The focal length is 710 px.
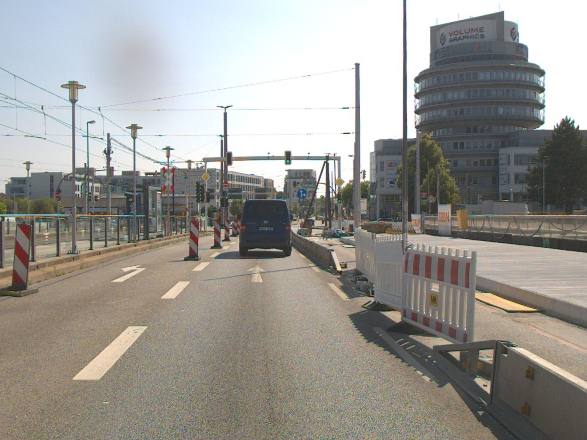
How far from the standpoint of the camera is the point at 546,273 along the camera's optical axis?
15.5 meters

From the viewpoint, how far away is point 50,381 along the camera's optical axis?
6247 mm

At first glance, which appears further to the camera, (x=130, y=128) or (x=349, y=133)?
(x=349, y=133)

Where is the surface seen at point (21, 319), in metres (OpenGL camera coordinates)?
(-3.80, -1.32, -9.77)

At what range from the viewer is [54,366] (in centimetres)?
681

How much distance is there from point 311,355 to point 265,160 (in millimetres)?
49252

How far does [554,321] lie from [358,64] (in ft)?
105

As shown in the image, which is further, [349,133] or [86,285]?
[349,133]

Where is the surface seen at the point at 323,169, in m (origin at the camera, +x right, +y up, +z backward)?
(2.38, 3.83, -56.54)

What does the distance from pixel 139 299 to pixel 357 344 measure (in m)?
5.10

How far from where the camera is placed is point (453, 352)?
25.0 ft

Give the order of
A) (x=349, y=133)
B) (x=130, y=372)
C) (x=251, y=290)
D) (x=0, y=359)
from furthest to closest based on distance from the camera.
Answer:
(x=349, y=133) > (x=251, y=290) > (x=0, y=359) > (x=130, y=372)

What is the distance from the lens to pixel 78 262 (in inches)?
717

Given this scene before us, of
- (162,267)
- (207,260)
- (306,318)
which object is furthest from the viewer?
(207,260)

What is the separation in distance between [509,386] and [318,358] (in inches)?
92.1

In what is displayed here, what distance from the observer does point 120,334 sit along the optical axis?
28.5 ft

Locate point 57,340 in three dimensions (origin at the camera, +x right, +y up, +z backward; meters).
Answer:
(-2.78, -1.35, -8.24)

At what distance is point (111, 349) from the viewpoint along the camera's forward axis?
773cm

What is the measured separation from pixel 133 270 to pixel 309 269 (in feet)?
15.1

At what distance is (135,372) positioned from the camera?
660cm

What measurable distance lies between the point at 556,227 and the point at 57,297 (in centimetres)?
1959

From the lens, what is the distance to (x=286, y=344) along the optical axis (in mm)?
8089
